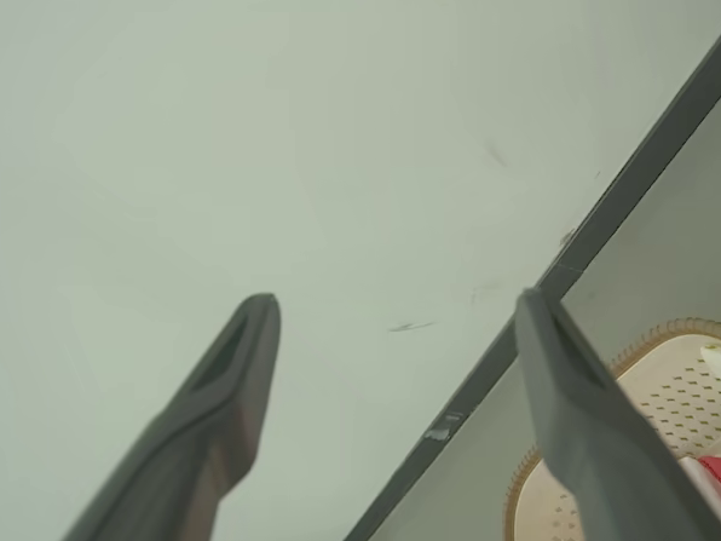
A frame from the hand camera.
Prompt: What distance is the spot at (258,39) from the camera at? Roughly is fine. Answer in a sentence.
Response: It's about 516 millimeters away.

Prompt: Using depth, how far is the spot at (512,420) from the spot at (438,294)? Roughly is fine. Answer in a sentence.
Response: I'd say 222 millimeters.

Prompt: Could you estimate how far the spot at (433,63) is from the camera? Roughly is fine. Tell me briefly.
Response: About 551 millimeters from the camera.

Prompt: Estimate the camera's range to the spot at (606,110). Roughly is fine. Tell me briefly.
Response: Roughly 609 millimeters from the viewpoint.

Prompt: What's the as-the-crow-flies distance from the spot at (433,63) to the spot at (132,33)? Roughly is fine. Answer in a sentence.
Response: It comes to 263 millimeters.

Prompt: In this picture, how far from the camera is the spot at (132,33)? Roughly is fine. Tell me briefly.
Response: Around 497 millimeters.

